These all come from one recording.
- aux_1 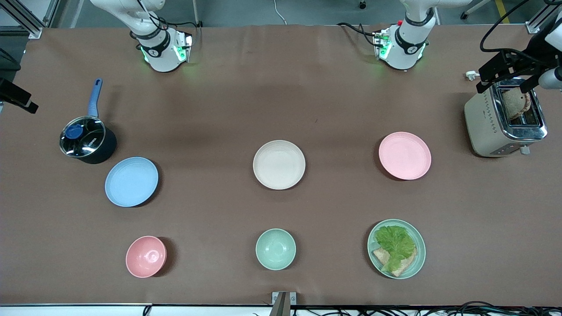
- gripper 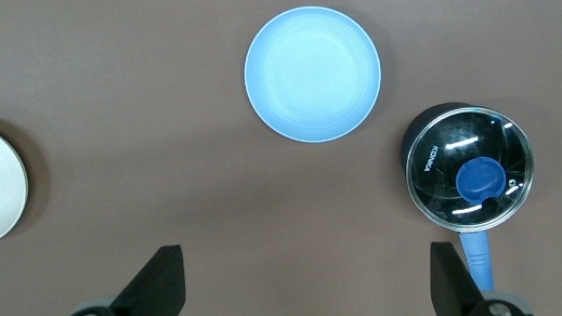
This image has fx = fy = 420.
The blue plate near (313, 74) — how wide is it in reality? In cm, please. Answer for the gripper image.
20.1cm.

